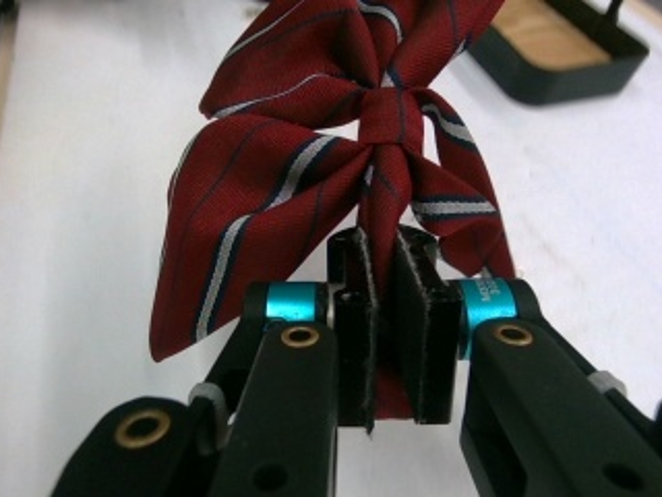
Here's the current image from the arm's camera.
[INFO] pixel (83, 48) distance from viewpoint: 308 millimetres.
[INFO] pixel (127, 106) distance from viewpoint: 273 millimetres.
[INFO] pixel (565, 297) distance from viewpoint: 212 millimetres.
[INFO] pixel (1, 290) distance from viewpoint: 194 millimetres.
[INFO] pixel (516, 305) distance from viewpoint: 83 millimetres.
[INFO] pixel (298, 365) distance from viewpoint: 63 millimetres.
